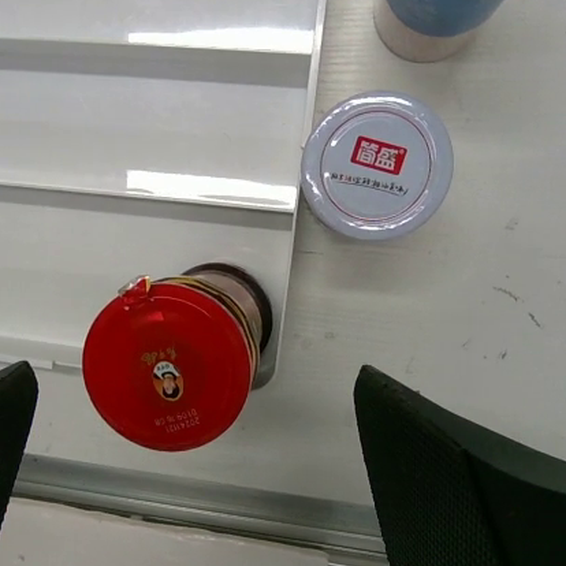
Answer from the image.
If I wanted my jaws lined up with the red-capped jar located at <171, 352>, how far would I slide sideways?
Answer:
Left 0.4 inches
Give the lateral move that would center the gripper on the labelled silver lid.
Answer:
Right 2.8 inches
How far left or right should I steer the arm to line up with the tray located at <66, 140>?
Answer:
Left 3.5 inches
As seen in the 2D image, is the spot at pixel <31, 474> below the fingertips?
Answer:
Yes
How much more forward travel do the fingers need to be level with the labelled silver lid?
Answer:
4.2 inches
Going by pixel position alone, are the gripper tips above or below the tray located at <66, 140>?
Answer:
Below
